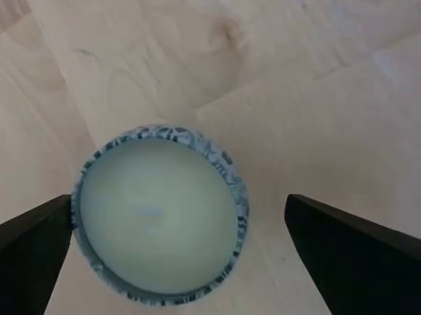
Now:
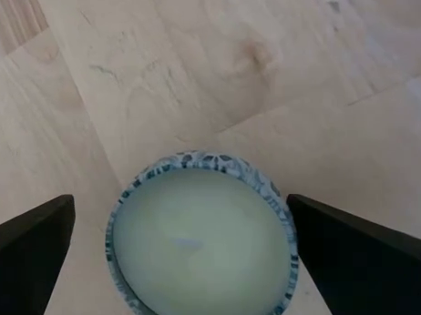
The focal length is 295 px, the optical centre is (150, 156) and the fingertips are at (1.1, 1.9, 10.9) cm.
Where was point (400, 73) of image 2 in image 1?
[365, 46]
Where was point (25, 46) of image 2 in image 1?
[8, 32]
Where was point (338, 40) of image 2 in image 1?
[306, 15]
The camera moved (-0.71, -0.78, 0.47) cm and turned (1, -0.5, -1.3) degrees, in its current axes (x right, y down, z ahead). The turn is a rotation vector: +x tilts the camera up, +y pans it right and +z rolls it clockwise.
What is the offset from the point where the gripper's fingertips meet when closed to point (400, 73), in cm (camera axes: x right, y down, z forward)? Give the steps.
In image 1: (365, 46)
Lens distortion: small
Corrected for the turn = (365, 46) rotated by (-1, 0.5, 1.3) degrees = (370, 56)
Disparity in x = 370 - 400 = -30 px
Pixels from centre = 370 - 150 = 220 px
Depth = (focal length * move right - pixels from centre * move ahead) / disparity = (295 * (-0.71) - 220 * 0.47) / (-30) = (-209.45 - 103.4) / (-30) = -312.85 / (-30) = 10.4 cm
Right of the camera = (x - centre x) * depth / focal length = (400 - 150) * 10.4 / 295 = 8.8 cm
Down from the camera = (y - centre y) * depth / focal length = (73 - 156) * 10.4 / 295 = -2.9 cm
From the fingertips = (right, down, depth) - fingertips = (8.8, -2.9, 10.4) - (1.1, 1.9, 10.9) = (7.7, -4.8, -0.5) cm
Is that point where the fingertips would close? no
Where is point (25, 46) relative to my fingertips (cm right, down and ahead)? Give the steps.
In image 1: (8, 32)
Lens distortion: small, but there's too little parallax to triangulate reliably
Depth by eye: about 14.2 cm
Right of the camera = (x - centre x) * depth / focal length = (25 - 150) * 14.2 / 295 = -6.0 cm
Down from the camera = (y - centre y) * depth / focal length = (46 - 156) * 14.2 / 295 = -5.3 cm
From the fingertips = (right, down, depth) - fingertips = (-6.0, -5.3, 14.2) - (1.1, 1.9, 10.9) = (-7.1, -7.2, 3.3) cm
Is that point where the fingertips would close? no
